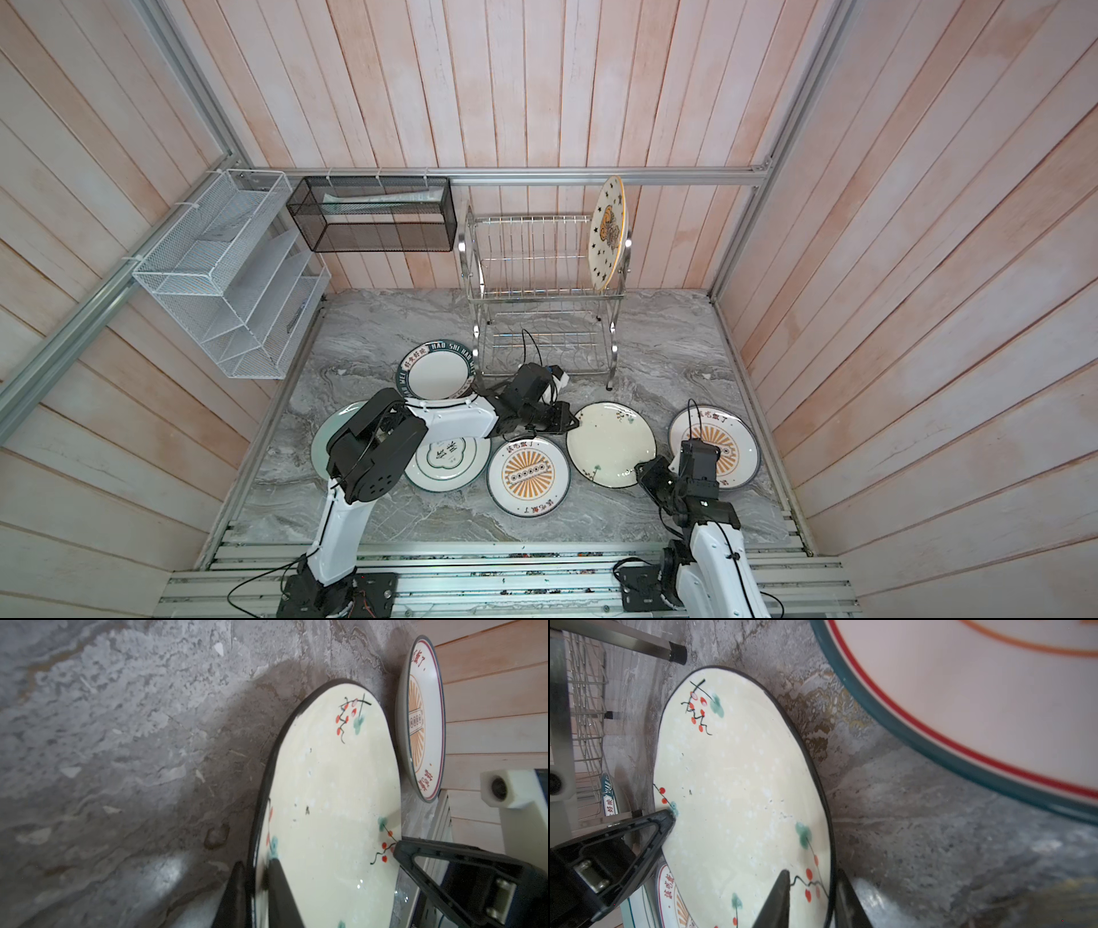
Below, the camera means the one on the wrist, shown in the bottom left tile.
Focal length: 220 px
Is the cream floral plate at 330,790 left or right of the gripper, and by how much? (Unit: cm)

4.9 centimeters right

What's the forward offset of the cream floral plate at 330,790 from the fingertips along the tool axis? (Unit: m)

~0.060 meters

